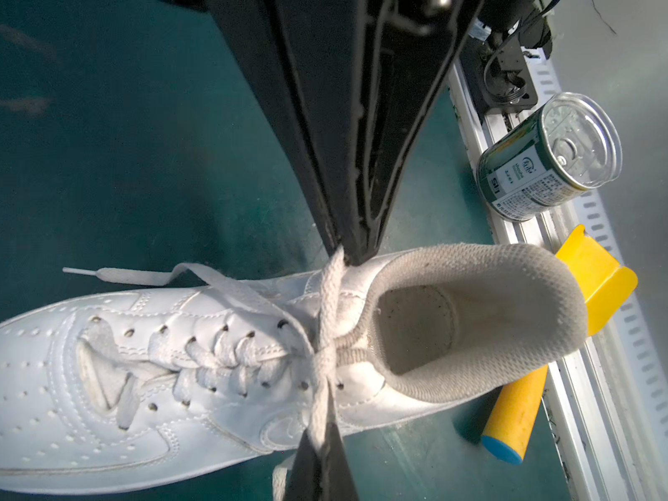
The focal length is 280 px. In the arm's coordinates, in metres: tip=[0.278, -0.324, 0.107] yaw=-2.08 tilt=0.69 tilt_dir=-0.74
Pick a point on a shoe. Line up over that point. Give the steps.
Shoe: pixel (116, 392)
Spot straight below the gripper: (287, 389)
Gap right in the picture ≈ -0.074 m
Gap up in the picture ≈ 0.012 m
Picture right, in the arm's axes = (cos(yaw), sin(yaw)) = (cos(-2.08), sin(-2.08)) = (-0.487, -0.873)
Picture up, in the arm's axes = (-sin(yaw), cos(yaw)) = (0.873, -0.487)
Move = gap right × picture right + gap up × picture up = -0.074 × (-0.487, -0.873) + 0.012 × (0.873, -0.487) = (0.047, 0.059) m
Target = tip + move = (0.278, -0.324) + (0.047, 0.059) = (0.325, -0.265) m
Distance to move = √(0.047² + 0.059²) = 0.075 m
Already lined up (within 0.02 m)? 0.075 ≥ 0.02, so no
